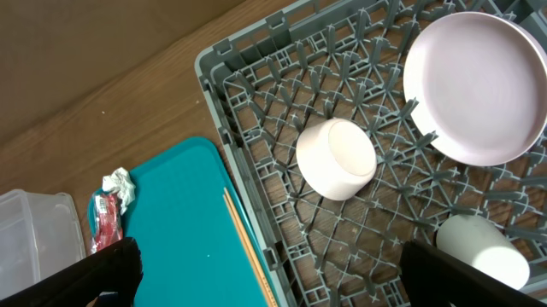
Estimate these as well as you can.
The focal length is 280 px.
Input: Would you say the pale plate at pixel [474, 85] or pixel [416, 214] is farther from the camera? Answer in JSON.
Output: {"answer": "pixel [416, 214]"}
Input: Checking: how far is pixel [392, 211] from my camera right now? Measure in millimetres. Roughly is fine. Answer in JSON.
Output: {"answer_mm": 416}
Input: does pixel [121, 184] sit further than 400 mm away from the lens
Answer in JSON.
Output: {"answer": true}
